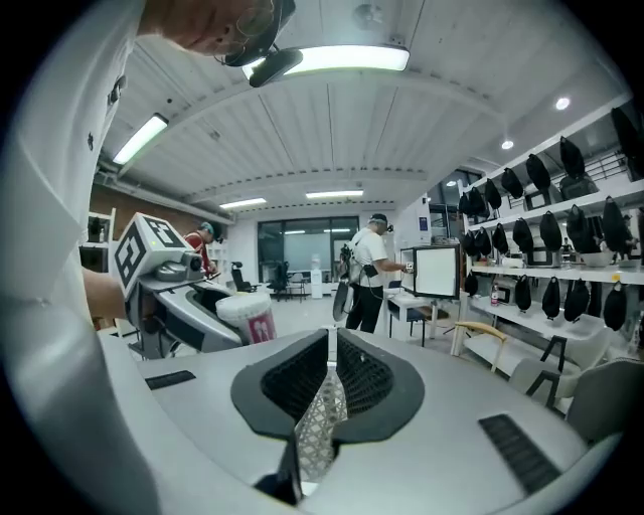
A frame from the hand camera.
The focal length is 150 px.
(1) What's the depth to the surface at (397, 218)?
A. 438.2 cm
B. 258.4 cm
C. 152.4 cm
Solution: A
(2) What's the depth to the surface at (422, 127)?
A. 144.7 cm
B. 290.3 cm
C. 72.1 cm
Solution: A
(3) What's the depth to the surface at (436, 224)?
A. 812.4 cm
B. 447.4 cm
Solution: B
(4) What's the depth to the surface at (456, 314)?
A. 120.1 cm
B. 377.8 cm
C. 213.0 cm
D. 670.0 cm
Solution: C
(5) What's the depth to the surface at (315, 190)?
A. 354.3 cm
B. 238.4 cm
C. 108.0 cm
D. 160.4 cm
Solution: A
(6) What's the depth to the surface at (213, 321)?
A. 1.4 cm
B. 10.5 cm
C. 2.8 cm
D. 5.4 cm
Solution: B
